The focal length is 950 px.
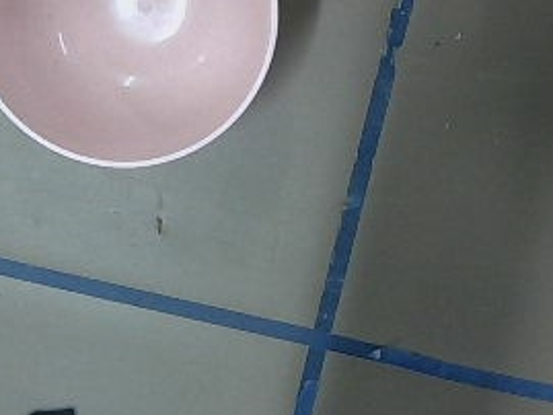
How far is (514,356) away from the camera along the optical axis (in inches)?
21.45

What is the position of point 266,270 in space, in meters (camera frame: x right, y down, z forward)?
(-0.006, 0.034, 0.537)

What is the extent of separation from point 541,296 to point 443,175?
3.44 inches

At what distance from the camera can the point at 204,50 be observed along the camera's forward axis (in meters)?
0.49

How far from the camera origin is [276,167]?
52.1 centimetres

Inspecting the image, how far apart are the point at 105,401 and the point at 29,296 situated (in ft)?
0.25

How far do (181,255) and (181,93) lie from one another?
0.10 metres

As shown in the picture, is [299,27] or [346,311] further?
[346,311]

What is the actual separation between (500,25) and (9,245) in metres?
0.30

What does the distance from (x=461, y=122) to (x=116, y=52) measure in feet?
0.62

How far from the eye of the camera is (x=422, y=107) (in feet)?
1.67

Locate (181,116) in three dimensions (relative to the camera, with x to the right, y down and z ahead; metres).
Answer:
(-0.048, -0.047, 0.482)

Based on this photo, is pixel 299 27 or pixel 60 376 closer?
pixel 299 27

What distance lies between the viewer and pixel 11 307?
0.55 m

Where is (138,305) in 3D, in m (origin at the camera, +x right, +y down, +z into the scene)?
(-0.078, 0.055, 0.544)

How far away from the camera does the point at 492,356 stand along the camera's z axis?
545mm

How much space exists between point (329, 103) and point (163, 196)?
10.5 centimetres

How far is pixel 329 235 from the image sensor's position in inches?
20.88

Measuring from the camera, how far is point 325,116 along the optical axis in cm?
51.3

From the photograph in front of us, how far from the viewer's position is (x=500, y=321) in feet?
1.77

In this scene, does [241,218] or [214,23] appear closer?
[214,23]
